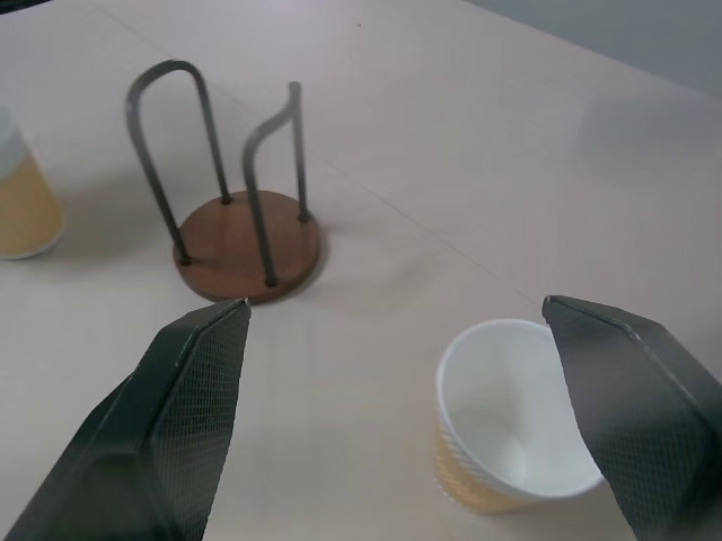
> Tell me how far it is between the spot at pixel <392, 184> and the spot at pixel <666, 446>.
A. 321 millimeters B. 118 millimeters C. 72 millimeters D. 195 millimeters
A.
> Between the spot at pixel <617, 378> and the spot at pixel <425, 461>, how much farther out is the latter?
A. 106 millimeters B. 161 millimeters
B.
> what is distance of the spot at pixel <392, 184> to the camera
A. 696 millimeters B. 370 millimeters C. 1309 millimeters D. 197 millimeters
B.
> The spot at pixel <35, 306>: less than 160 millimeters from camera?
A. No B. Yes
A.
